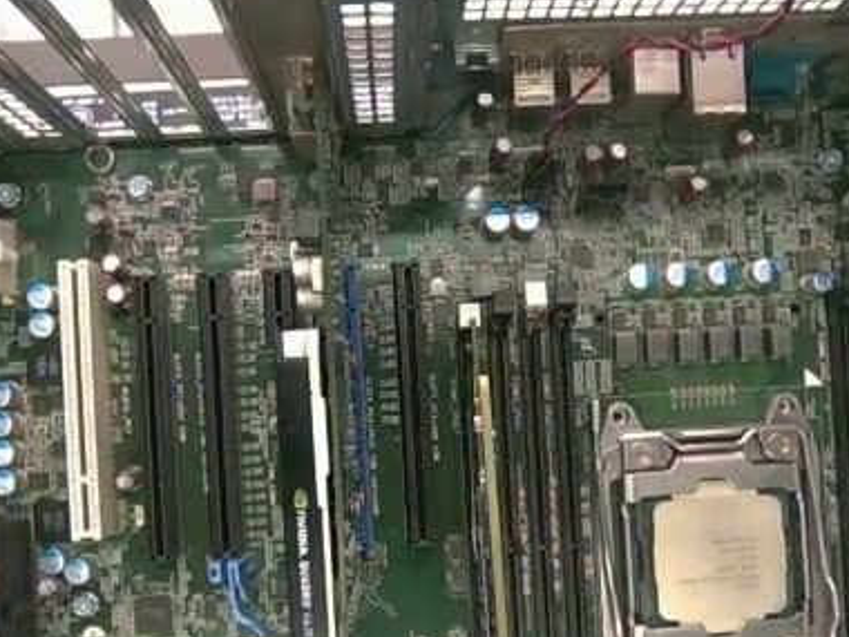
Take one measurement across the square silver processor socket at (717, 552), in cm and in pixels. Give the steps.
Physical span ≈ 7.7 cm
Endpoints: (596, 561), (828, 545)
Span in the image = √((828 − 596)² + (561 − 545)²) = 233 px
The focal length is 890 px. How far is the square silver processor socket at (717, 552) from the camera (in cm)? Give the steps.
Depth = focal length × physical span ÷ span in the image = 890 × 7.7 ÷ 233 = 29.4 cm
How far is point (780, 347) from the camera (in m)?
0.289
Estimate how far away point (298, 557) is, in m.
0.216
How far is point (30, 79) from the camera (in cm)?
22.8
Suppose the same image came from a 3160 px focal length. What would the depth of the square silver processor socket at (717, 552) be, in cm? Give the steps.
Depth = focal length × physical span ÷ span in the image = 3160 × 7.7 ÷ 233 = 104.4 cm
